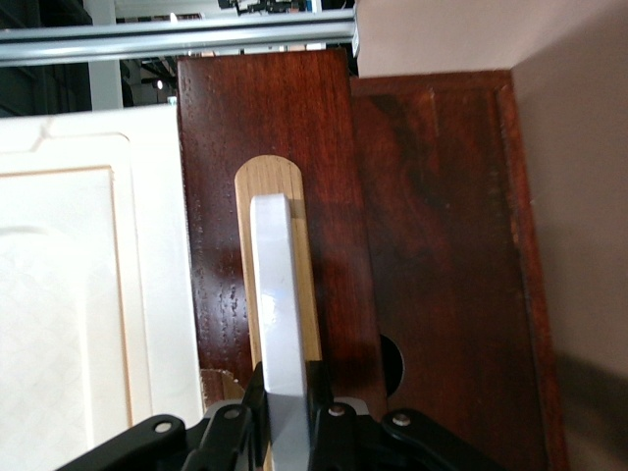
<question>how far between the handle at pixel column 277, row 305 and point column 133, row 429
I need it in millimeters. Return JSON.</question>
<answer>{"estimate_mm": 57}</answer>
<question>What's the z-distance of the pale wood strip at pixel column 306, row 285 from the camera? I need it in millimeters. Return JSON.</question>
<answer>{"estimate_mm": 157}</answer>
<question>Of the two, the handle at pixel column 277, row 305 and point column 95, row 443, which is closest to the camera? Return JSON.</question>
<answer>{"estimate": "handle at pixel column 277, row 305"}</answer>
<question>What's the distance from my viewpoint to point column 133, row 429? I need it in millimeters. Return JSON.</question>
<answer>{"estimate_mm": 106}</answer>
